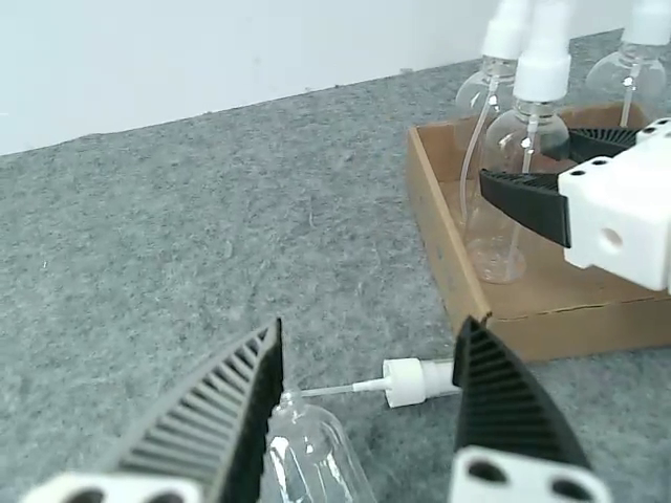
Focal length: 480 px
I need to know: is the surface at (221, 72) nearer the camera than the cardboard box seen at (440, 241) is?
No.

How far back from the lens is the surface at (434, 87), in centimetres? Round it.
44

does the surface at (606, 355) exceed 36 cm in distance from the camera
No.

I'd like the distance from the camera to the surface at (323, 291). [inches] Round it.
12

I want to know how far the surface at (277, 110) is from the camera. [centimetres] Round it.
42

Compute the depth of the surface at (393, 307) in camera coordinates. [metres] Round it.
0.29

